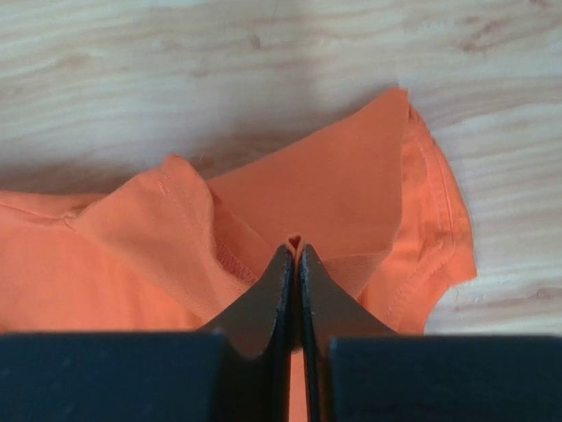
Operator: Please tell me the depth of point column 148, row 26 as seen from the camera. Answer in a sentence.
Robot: The camera sees point column 148, row 26 at a depth of 26.5cm.
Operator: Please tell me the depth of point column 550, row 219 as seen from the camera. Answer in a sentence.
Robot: The camera sees point column 550, row 219 at a depth of 26.7cm.
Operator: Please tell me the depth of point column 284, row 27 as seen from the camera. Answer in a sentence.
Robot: The camera sees point column 284, row 27 at a depth of 25.7cm.
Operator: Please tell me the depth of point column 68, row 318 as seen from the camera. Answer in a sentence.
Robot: The camera sees point column 68, row 318 at a depth of 31.2cm.
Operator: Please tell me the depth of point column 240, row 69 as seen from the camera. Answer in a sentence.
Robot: The camera sees point column 240, row 69 at a depth of 26.6cm.
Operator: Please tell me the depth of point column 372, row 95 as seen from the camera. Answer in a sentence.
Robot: The camera sees point column 372, row 95 at a depth of 26.1cm.
